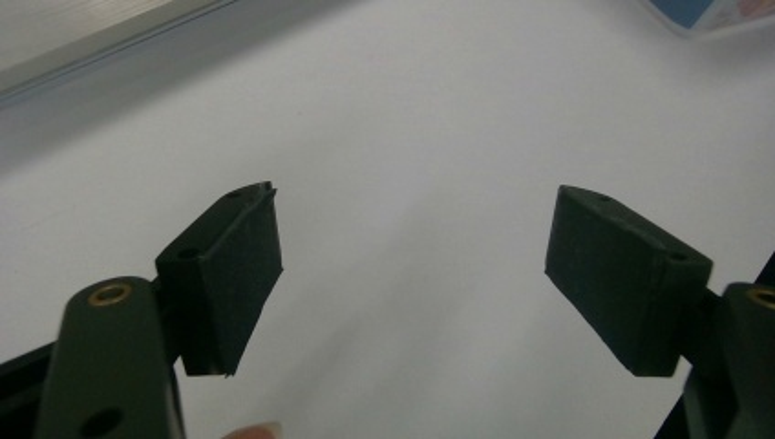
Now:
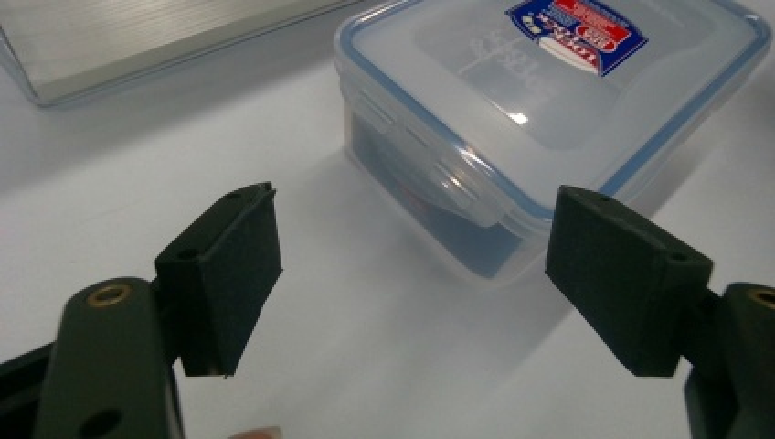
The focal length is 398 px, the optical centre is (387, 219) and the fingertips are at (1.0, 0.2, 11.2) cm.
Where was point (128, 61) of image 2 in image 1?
[63, 51]
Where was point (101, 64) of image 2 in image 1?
[30, 58]
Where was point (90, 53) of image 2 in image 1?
[17, 47]
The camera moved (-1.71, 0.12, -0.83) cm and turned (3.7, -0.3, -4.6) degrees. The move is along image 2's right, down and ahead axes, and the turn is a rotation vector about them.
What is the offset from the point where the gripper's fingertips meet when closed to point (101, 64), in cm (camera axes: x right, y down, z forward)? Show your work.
Match in image 1: (30, 58)
Lens distortion: small
Without the rotation = (30, 58) rotated by (-3.7, 0.3, 4.6) degrees = (55, 61)
Parallax in x = 55 − 101 = -46 px
Pixels from centre = 55 − 387 = -332 px
Depth = (focal length × move right − pixels from centre × move ahead) ÷ parallax = (398 × (-1.71) − (-332) × (-0.83)) ÷ (-46) = (-680.58 − 275.56) ÷ (-46) = -956.14 ÷ (-46) = 20.8 cm
Right of the camera ≈ -15.1 cm
Down from the camera ≈ -8.2 cm
From the fingertips = (right, down, depth) − fingertips = (-15.1, -8.2, 20.8) − (1.0, 0.2, 11.2) = (-16.1, -8.4, 9.6) cm
Between the fingers? no
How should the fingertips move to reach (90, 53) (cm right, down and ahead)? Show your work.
Match in image 1: (17, 47)
Lens distortion: small
Without the rotation = (17, 47) rotated by (-3.7, 0.3, 4.6) degrees = (44, 50)
Parallax in x = 44 − 90 = -46 px
Pixels from centre = 44 − 387 = -343 px
Depth = (focal length × move right − pixels from centre × move ahead) ÷ parallax = (398 × (-1.71) − (-343) × (-0.83)) ÷ (-46) = (-680.58 − 284.69) ÷ (-46) = -965.27 ÷ (-46) = 21.0 cm
Right of the camera ≈ -15.9 cm
Down from the camera ≈ -8.9 cm
From the fingertips = (right, down, depth) − fingertips = (-15.9, -8.9, 21.0) − (1.0, 0.2, 11.2) = (-16.9, -9.1, 9.8) cm
Between the fingers? no
